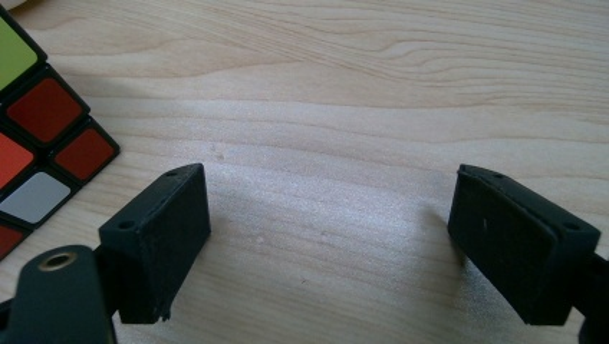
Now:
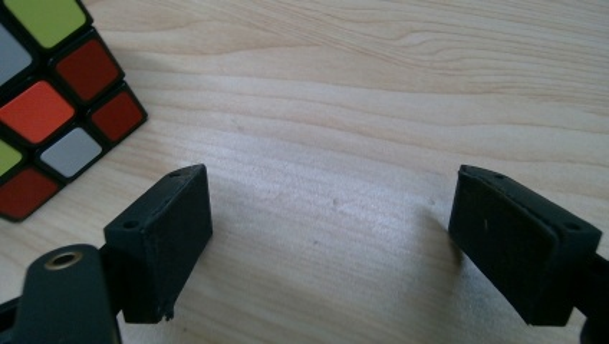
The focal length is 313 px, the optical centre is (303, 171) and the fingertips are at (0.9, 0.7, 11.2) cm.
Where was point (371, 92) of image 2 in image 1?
[356, 110]
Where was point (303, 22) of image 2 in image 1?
[283, 36]
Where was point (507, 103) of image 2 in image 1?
[499, 115]
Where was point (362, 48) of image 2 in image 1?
[346, 61]
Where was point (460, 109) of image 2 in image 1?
[450, 124]
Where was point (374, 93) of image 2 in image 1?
[360, 111]
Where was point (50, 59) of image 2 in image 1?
[0, 104]
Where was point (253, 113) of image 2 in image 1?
[233, 140]
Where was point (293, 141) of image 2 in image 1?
[277, 168]
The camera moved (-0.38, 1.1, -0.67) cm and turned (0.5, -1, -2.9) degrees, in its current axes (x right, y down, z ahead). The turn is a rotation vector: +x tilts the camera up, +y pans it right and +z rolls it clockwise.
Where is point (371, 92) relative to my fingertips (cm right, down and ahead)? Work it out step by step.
Same point in image 1: (356, 110)
Lens distortion: small
Without the rotation = (356, 110) rotated by (-0.5, 1, 2.9) degrees = (365, 116)
Disparity in y = 116 - 92 = 24 px
Pixels from centre = 116 - 171 = -55 px
Depth = (focal length × move down - pixels from centre × move ahead) / disparity = (313 × 1.1 - (-55) × (-0.67)) / 24 = (344.3 - 36.85) / 24 = 307.45 / 24 = 12.8 cm
Right of the camera = (x - centre x) × depth / focal length = (371 - 303) × 12.8 / 313 = 2.8 cm
Down from the camera = (y - centre y) × depth / focal length = (92 - 171) × 12.8 / 313 = -3.2 cm
From the fingertips = (right, down, depth) - fingertips = (2.8, -3.2, 12.8) - (0.9, 0.7, 11.2) = (1.9, -3.9, 1.6) cm
Would closing now pinch that exact spot? no
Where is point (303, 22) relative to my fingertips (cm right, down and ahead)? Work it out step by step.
Same point in image 1: (283, 36)
Lens distortion: small
Without the rotation = (283, 36) rotated by (-0.5, 1, 2.9) degrees = (295, 39)
Disparity in y = 39 - 22 = 17 px
Pixels from centre = 39 - 171 = -132 px
Depth = (focal length × move down - pixels from centre × move ahead) / disparity = (313 × 1.1 - (-132) × (-0.67)) / 17 = (344.3 - 88.44) / 17 = 255.86 / 17 = 15.1 cm
Right of the camera = (x - centre x) × depth / focal length = (303 - 303) × 15.1 / 313 = 0.0 cm
Down from the camera = (y - centre y) × depth / focal length = (22 - 171) × 15.1 / 313 = -7.2 cm
From the fingertips = (right, down, depth) - fingertips = (0.0, -7.2, 15.1) - (0.9, 0.7, 11.2) = (-0.9, -7.9, 3.9) cm
Would closing now pinch that exact spot? no
